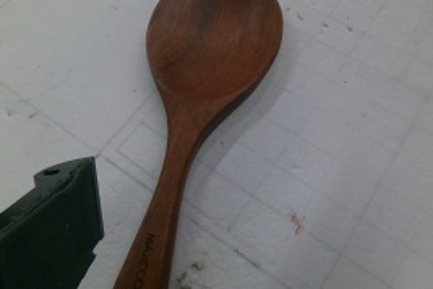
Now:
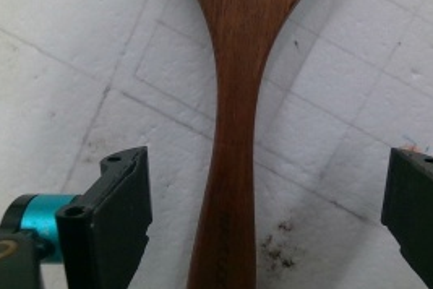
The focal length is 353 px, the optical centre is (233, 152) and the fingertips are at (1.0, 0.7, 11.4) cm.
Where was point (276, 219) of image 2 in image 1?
[191, 259]
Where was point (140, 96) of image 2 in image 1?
[116, 162]
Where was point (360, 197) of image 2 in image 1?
[256, 248]
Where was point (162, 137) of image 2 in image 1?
[124, 190]
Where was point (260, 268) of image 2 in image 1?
out of view
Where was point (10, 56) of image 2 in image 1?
[43, 129]
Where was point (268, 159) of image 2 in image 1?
[192, 213]
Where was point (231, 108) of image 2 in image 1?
[170, 165]
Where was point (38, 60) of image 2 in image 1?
[59, 134]
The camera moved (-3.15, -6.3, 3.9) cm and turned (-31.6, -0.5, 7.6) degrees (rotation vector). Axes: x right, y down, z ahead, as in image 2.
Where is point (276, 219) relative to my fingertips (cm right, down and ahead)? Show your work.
In image 1: (191, 259)
Lens distortion: small
With the camera's turn undone = (191, 259) rotated by (31.6, 0.5, -7.6) degrees = (196, 64)
Shift in y = 64 − 219 = -155 px
Pixels from centre = 64 − 152 = -88 px
Depth = (focal length × move down − pixels from centre × move ahead) ÷ shift = (353 × (-6.3) − (-88) × 3.9) ÷ (-155) = (-2223.9 − (-343.2)) ÷ (-155) = -1880.7 ÷ (-155) = 12.1 cm
Right of the camera = (x − centre x) × depth ÷ focal length = (276 − 233) × 12.1 ÷ 353 = 1.5 cm
Down from the camera = (y − centre y) × depth ÷ focal length = (219 − 152) × 12.1 ÷ 353 = 2.3 cm
Offset = (right, down, depth) − fingertips = (1.5, 2.3, 12.1) − (1.0, 0.7, 11.4) = (0.5, 1.6, 0.7) cm
Would the fingertips close on that exact spot? maybe
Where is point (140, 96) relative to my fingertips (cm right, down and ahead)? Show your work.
In image 1: (116, 162)
Lens distortion: small
With the camera's turn undone = (116, 162) rotated by (31.6, 0.5, -7.6) degrees = (92, -32)
Shift in y = -32 − 96 = -128 px
Pixels from centre = -32 − 152 = -184 px
Depth = (focal length × move down − pixels from centre × move ahead) ÷ shift = (353 × (-6.3) − (-184) × 3.9) ÷ (-128) = (-2223.9 − (-717.6)) ÷ (-128) = -1506.3 ÷ (-128) = 11.8 cm
Right of the camera = (x − centre x) × depth ÷ focal length = (140 − 233) × 11.8 ÷ 353 = -3.1 cm
Down from the camera = (y − centre y) × depth ÷ focal length = (96 − 152) × 11.8 ÷ 353 = -1.9 cm
Offset = (right, down, depth) − fingertips = (-3.1, -1.9, 11.8) − (1.0, 0.7, 11.4) = (-4.1, -2.6, 0.4) cm
Would the fingertips close on that exact spot? no
